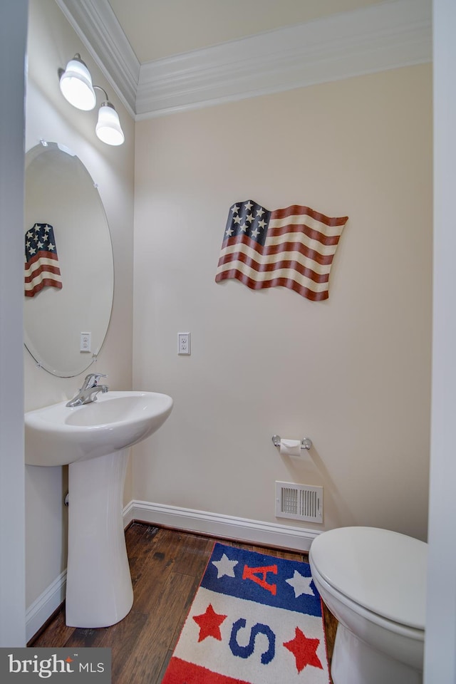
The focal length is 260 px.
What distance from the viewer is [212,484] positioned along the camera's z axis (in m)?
1.48

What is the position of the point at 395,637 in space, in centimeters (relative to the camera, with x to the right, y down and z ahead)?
(44, 77, 68)

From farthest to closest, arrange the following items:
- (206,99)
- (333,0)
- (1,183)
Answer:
(206,99), (333,0), (1,183)

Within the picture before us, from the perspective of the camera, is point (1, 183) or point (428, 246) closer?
point (1, 183)

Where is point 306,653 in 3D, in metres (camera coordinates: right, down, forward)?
(0.27, 1.09, 0.91)

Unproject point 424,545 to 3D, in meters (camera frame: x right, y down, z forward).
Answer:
(0.71, 0.74, 0.94)

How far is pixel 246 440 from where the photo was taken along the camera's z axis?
4.69 ft

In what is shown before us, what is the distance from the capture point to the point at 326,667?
0.87 meters

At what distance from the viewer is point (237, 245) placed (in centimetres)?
141

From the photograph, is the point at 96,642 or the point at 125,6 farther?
the point at 125,6

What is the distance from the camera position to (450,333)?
13.5 inches

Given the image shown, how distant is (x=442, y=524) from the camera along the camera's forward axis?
346 mm

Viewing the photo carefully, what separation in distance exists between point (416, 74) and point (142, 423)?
198 cm

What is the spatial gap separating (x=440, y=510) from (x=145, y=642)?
1.19m

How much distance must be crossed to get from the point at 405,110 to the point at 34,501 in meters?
2.33

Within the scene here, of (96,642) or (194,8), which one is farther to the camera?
(194,8)

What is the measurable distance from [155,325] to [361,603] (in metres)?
1.43

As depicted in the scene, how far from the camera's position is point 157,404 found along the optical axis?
1140mm

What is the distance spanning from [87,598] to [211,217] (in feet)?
5.91

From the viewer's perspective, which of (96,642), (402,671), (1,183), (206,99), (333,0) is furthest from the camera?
(206,99)

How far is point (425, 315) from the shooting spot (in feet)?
4.04

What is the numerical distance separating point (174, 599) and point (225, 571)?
25 centimetres

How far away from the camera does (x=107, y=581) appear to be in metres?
1.00
